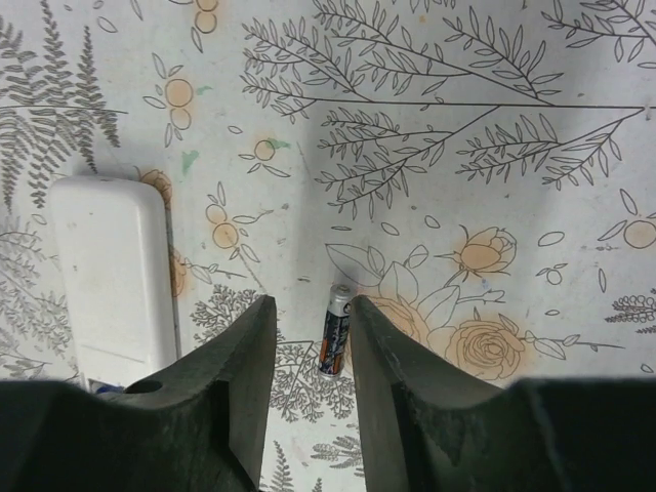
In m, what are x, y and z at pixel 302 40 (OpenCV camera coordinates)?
(-0.009, -0.072, 0.156)

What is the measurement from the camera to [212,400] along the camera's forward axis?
0.215 ft

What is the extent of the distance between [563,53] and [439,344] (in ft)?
0.36

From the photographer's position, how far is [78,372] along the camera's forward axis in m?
0.25

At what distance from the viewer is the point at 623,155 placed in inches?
5.43

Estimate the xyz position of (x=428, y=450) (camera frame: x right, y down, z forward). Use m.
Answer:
(0.012, 0.023, 0.051)

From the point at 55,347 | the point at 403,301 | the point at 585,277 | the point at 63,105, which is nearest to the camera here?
the point at 585,277

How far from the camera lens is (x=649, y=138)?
0.14 metres

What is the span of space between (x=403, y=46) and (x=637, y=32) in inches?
2.60

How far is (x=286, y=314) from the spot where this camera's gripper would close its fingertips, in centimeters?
4.7

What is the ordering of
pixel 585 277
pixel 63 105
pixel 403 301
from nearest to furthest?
pixel 585 277
pixel 403 301
pixel 63 105

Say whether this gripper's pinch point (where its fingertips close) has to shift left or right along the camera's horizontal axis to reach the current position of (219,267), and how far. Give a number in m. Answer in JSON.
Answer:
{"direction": "left", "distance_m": 0.043}

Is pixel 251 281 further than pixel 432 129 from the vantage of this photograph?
Yes

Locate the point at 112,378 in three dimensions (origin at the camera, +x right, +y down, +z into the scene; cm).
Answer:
(-10.8, 6.6, 21.6)

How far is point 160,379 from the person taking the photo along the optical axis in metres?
0.08

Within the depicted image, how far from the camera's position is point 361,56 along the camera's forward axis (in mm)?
152

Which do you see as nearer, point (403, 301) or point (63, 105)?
point (403, 301)

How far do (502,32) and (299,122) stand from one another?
2.86 inches

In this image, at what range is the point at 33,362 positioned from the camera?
0.26 m

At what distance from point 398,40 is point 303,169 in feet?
0.18

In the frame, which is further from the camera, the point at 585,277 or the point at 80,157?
the point at 80,157

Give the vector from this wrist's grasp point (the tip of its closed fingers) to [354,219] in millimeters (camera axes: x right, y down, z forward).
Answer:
(15, -30, 22)

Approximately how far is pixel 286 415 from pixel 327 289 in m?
0.07

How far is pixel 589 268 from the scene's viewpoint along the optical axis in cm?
15.0

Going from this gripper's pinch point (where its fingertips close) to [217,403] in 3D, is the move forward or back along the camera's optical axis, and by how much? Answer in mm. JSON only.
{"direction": "back", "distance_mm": 83}

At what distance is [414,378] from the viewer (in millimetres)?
79

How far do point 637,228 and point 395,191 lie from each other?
3.07 inches
